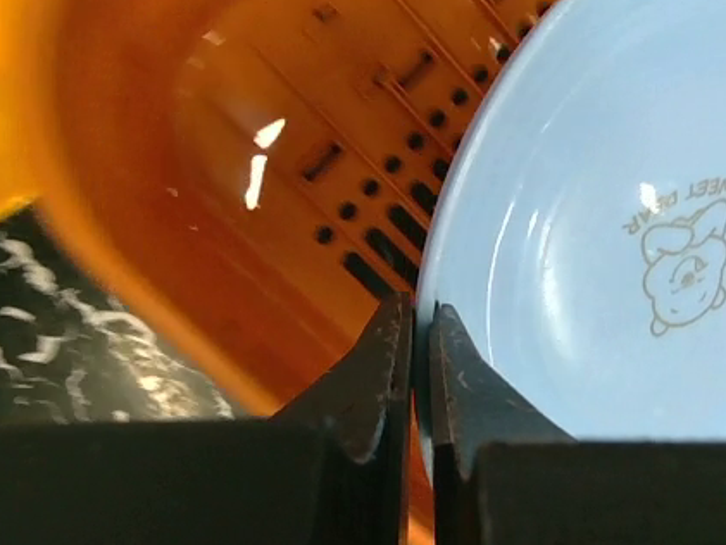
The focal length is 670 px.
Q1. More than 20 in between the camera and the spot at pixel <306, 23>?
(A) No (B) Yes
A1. A

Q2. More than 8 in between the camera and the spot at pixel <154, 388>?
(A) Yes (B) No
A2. A

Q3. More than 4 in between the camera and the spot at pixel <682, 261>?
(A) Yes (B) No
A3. A

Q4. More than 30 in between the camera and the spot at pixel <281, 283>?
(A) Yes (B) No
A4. B

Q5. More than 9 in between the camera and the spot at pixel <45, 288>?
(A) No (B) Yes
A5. B

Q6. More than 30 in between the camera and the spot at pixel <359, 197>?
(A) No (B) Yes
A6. A

